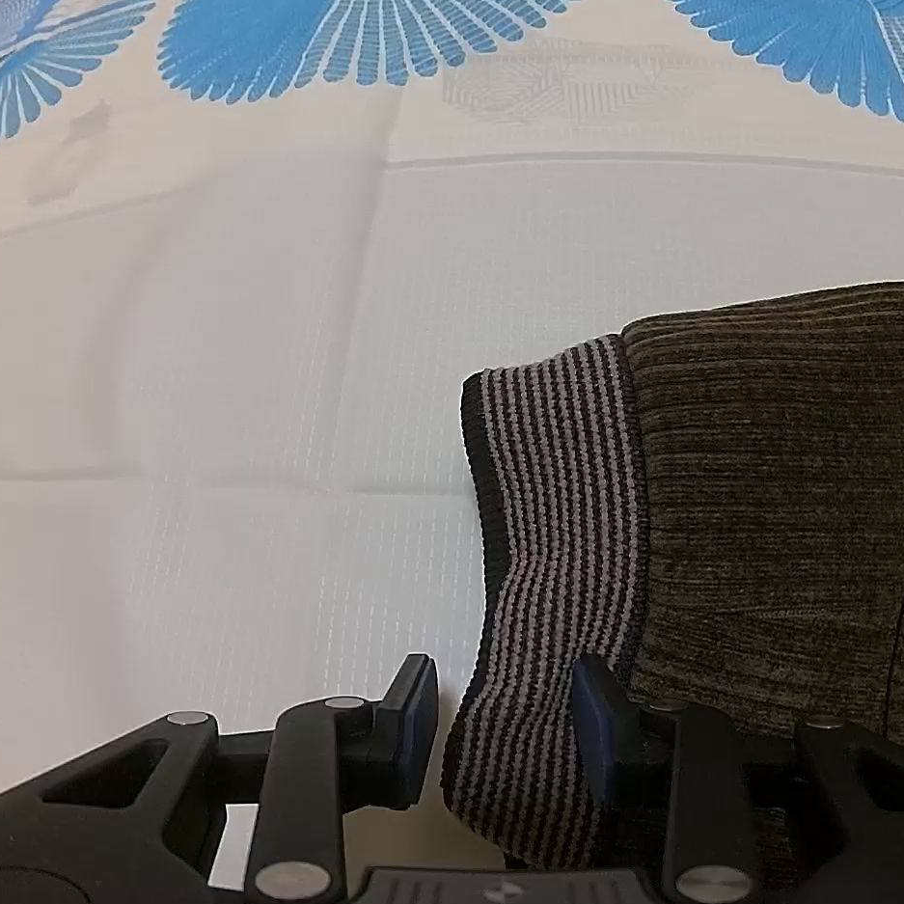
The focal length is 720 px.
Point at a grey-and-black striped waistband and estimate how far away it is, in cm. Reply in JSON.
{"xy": [555, 529], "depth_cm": 17.5}
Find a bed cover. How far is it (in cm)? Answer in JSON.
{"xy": [140, 431], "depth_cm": 24.4}
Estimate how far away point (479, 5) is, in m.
0.312
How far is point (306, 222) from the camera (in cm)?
26.9
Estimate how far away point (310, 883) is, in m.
0.060
